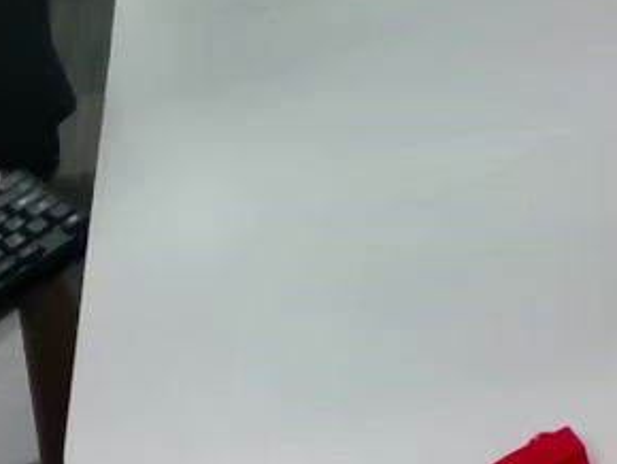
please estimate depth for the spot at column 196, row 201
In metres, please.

The depth is 0.523 metres.

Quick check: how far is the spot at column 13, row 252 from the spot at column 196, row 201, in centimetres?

I get 37.6 centimetres.

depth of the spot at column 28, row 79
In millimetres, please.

The depth is 793 millimetres.

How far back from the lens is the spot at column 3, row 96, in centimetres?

It's 78.8 centimetres away.

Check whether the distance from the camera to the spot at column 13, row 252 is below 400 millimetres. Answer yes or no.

No.

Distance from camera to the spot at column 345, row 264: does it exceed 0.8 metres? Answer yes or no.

No.

